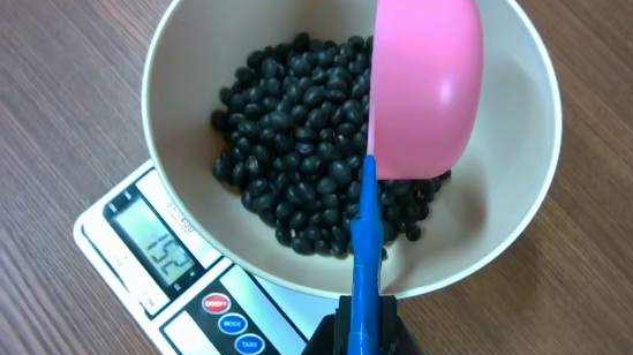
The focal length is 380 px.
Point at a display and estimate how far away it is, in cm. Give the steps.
Pixel: (163, 250)
Opposite edges: (125, 208), (181, 275)
Span in the image = √((181 - 125)² + (275 - 208)²) = 87 px
Physical span ≈ 5.0 cm
Distance from the camera = focal length · physical span / span in the image = 380 · 5.0 / 87 = 21.8 cm
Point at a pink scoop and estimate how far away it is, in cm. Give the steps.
Pixel: (429, 40)
Opposite edges: (371, 82), (480, 87)
Span in the image = √((480 - 371)² + (87 - 82)²) = 109 px
Physical span ≈ 3.3 cm
Distance from the camera = focal length · physical span / span in the image = 380 · 3.3 / 109 = 11.5 cm
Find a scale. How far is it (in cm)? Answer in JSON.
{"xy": [228, 325], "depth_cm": 19.9}
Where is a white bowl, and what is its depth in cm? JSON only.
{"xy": [219, 24], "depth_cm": 17.0}
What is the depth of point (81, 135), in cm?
23.6
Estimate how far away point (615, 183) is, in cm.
26.8
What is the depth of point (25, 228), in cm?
21.8
